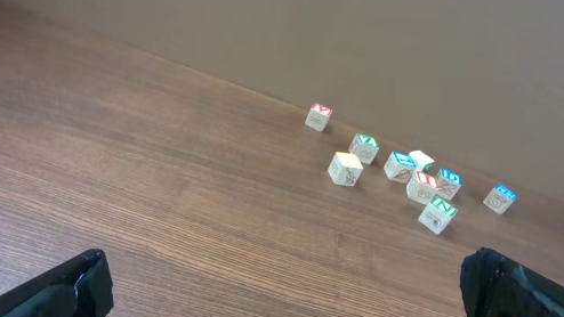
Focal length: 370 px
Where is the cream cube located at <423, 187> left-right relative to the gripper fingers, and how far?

right: 17.0 cm

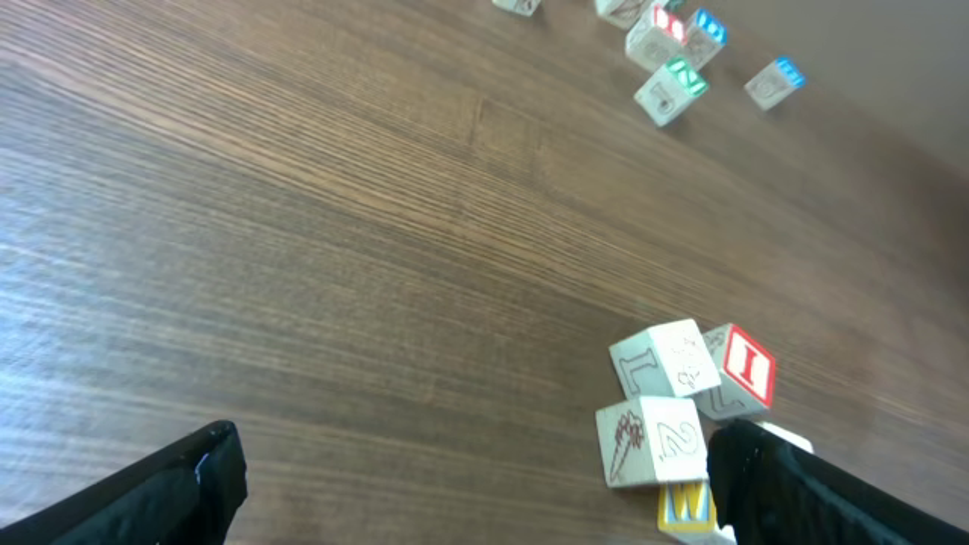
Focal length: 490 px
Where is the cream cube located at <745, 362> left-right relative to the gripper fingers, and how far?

right: 11.7 cm

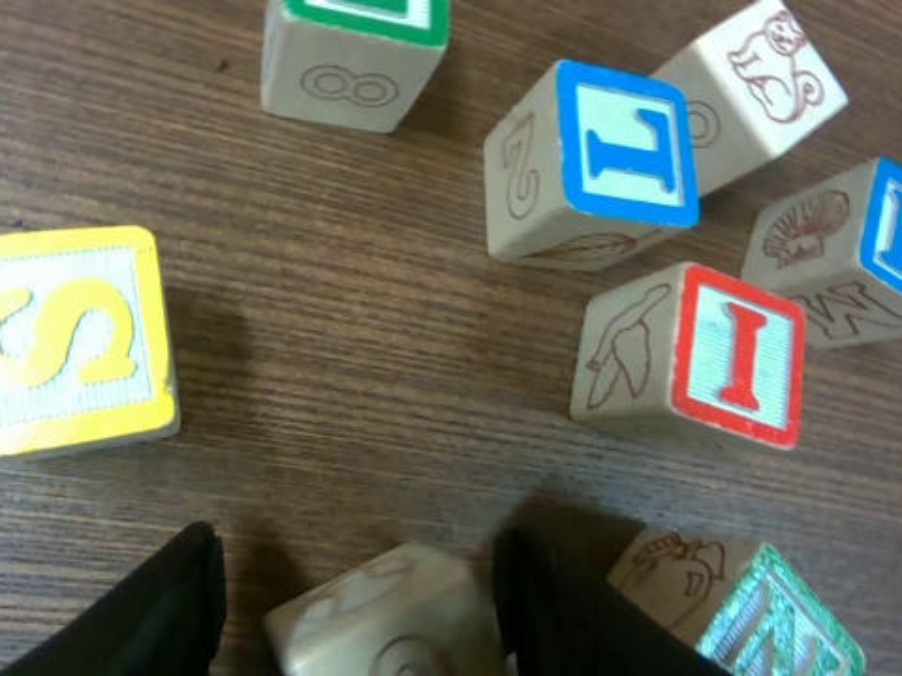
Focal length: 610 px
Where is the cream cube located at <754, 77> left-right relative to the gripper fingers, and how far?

right: 8.2 cm

